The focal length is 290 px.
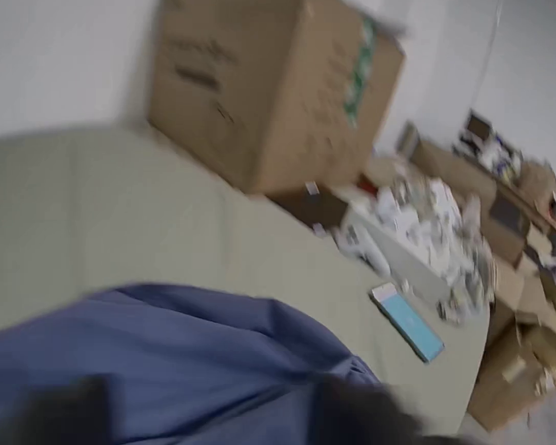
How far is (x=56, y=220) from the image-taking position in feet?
1.235

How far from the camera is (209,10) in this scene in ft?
2.092

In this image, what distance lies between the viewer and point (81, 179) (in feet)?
1.652

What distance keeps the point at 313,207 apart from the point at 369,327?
1.217 feet

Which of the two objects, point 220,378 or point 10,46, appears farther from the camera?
point 10,46

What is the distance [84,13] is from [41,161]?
502 millimetres

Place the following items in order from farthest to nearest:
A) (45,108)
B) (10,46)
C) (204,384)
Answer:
(45,108) → (10,46) → (204,384)

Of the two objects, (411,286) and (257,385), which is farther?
(411,286)

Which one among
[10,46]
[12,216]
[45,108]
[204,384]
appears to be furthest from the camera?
[45,108]

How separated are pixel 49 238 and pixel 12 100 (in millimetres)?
618

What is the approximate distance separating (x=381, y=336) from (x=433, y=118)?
2607 mm

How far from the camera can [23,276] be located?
269 millimetres

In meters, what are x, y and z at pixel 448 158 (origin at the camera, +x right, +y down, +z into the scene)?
(0.925, -0.354, 1.415)

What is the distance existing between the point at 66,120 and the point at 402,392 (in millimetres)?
1090

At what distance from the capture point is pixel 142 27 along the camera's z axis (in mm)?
759

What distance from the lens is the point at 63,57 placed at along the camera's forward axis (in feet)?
2.043

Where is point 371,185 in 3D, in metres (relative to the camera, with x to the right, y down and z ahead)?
(0.337, -0.136, 1.028)

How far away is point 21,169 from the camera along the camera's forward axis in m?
0.464

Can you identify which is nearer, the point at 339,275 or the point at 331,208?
the point at 339,275

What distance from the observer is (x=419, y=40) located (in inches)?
76.53

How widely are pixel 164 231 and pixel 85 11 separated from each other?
2.507 ft

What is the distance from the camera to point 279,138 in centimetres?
62.1

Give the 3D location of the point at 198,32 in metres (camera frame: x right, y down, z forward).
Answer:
(-0.188, -0.535, 0.688)
